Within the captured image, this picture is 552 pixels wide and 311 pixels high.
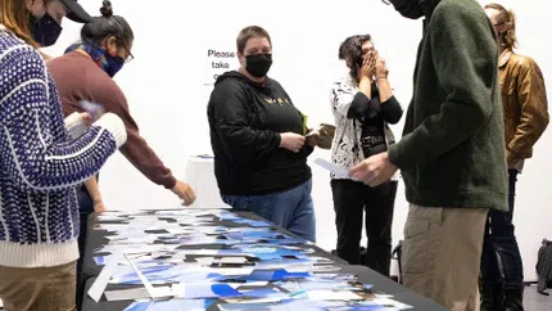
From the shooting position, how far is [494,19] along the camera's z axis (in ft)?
11.2

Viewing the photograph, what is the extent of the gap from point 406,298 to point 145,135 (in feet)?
10.1

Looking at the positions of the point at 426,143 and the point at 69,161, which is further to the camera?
the point at 426,143

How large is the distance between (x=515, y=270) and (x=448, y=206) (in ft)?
5.73

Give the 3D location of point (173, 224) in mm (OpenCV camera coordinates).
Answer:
(-315, 212, 2361)

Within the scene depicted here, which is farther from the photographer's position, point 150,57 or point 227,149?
point 150,57

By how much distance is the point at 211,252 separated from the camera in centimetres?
182

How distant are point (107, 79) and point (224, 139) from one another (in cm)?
59

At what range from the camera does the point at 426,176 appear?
1953 millimetres

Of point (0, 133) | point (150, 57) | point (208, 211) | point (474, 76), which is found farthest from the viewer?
point (150, 57)

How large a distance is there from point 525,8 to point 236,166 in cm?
267

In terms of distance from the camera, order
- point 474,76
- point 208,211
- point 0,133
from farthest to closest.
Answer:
point 208,211 > point 474,76 > point 0,133

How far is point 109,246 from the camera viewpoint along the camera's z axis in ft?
6.37

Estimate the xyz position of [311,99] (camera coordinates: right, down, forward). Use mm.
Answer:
(207, -328, 4441)

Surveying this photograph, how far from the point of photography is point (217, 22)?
4310 mm

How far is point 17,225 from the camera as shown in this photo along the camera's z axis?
1.51 meters

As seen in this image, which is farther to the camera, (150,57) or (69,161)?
(150,57)

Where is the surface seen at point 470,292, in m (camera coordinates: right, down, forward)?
(0.50, 0.35, 1.97)

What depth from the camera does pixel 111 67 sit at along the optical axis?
2.46m

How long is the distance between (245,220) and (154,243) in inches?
20.3

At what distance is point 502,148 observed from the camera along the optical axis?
1.97m

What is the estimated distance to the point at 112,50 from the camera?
241 centimetres

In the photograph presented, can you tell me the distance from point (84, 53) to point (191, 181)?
185cm
